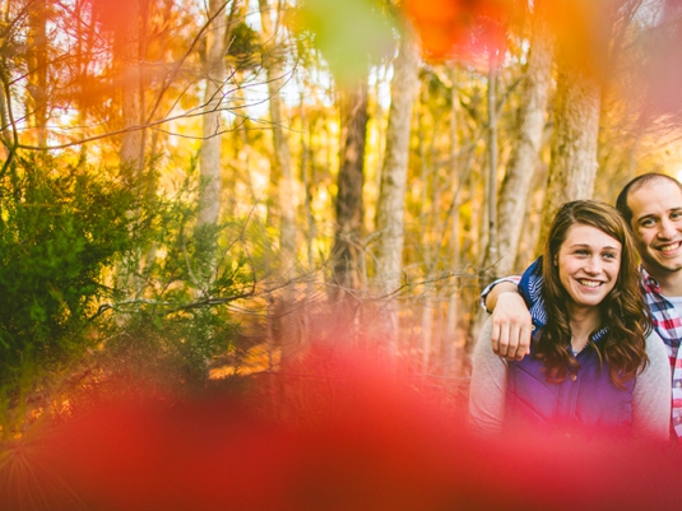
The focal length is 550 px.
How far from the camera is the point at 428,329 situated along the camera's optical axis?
13.2 ft

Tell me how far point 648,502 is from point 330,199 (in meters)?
5.65

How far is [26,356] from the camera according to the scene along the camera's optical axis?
180cm

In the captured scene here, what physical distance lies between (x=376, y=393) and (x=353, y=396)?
0.11m

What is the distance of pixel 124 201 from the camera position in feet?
6.95

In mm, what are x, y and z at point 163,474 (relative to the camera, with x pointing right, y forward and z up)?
(-597, 1840, -740)

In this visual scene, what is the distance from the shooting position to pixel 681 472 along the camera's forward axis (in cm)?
156

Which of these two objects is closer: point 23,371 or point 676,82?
point 23,371

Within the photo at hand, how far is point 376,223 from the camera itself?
516 centimetres

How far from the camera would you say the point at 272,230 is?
4427 millimetres

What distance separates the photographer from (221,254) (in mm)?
2817

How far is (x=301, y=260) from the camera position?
3.73 m

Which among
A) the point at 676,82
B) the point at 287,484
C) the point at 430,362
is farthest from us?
the point at 430,362

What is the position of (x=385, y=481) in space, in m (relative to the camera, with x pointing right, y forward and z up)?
(0.15, 1.79, -0.74)

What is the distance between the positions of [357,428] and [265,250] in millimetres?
1547

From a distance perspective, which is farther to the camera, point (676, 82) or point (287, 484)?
point (676, 82)

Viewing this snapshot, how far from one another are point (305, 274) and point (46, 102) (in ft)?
4.35

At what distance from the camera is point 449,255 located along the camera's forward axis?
6.38 metres

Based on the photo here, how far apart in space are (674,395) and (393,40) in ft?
10.5

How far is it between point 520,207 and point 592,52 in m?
1.98

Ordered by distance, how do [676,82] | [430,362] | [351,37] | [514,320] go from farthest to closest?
[430,362], [351,37], [676,82], [514,320]

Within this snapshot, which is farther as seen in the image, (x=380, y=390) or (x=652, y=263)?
(x=380, y=390)

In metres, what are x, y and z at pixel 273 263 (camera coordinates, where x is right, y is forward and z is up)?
(-0.41, 3.31, -0.05)
